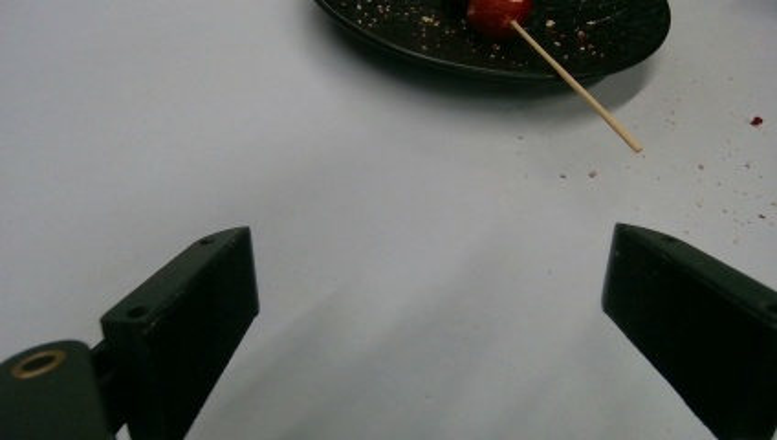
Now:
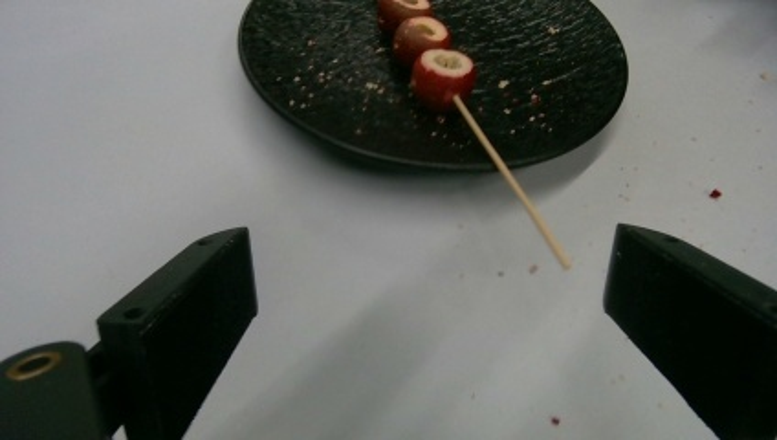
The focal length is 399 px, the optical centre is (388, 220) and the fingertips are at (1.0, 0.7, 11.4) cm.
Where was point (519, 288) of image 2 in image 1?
[580, 190]
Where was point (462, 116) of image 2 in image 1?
[522, 38]
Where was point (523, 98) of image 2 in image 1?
[570, 34]
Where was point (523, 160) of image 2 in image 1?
[580, 74]
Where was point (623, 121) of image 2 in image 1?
[664, 62]
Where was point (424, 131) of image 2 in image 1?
[482, 53]
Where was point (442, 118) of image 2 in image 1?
[498, 46]
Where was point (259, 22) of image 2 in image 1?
out of view
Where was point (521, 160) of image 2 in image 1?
[579, 74]
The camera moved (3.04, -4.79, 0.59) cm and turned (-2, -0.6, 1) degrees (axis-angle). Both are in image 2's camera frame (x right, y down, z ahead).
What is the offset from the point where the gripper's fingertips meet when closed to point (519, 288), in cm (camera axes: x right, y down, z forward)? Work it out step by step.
In image 1: (580, 190)
Lens distortion: small
With the camera's turn undone = (580, 190) rotated by (2, 0.6, -1) degrees = (585, 172)
Disparity in y = 172 - 288 = -116 px
Pixels from centre = 172 - 220 = -48 px
Depth = (focal length × move down - pixels from centre × move ahead) / disparity = (399 × (-4.79) - (-48) × 0.59) / (-116) = (-1911.21 - (-28.32)) / (-116) = -1882.89 / (-116) = 16.2 cm
Right of the camera = (x - centre x) × depth / focal length = (519 - 388) × 16.2 / 399 = 5.3 cm
Down from the camera = (y - centre y) × depth / focal length = (288 - 220) × 16.2 / 399 = 2.8 cm
From the fingertips = (right, down, depth) - fingertips = (5.3, 2.8, 16.2) - (1.0, 0.7, 11.4) = (4.3, 2.1, 4.8) cm
Would closing now pinch that exact spot? no
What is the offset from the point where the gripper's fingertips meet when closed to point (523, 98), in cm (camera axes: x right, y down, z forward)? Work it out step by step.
In image 1: (570, 34)
Lens distortion: small
With the camera's turn undone = (570, 34) rotated by (2, 0.6, -1) degrees = (575, 13)
Disparity in y = 13 - 98 = -85 px
Pixels from centre = 13 - 220 = -207 px
Depth = (focal length × move down - pixels from centre × move ahead) / disparity = (399 × (-4.79) - (-207) × 0.59) / (-85) = (-1911.21 - (-122.13)) / (-85) = -1789.08 / (-85) = 21.0 cm
Right of the camera = (x - centre x) × depth / focal length = (523 - 388) × 21.0 / 399 = 7.1 cm
Down from the camera = (y - centre y) × depth / focal length = (98 - 220) × 21.0 / 399 = -6.4 cm
From the fingertips = (right, down, depth) - fingertips = (7.1, -6.4, 21.0) - (1.0, 0.7, 11.4) = (6.1, -7.1, 9.6) cm
Would closing now pinch that exact spot? no
